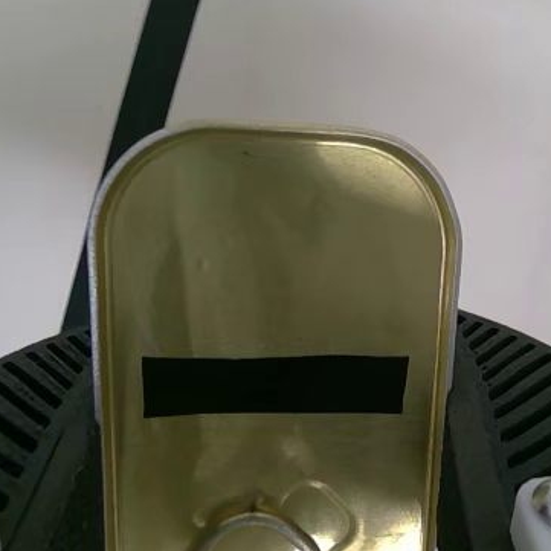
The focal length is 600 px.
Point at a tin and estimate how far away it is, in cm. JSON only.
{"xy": [273, 273], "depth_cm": 9.2}
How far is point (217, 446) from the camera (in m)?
0.094
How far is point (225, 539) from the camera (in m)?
0.094
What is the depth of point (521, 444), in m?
0.080
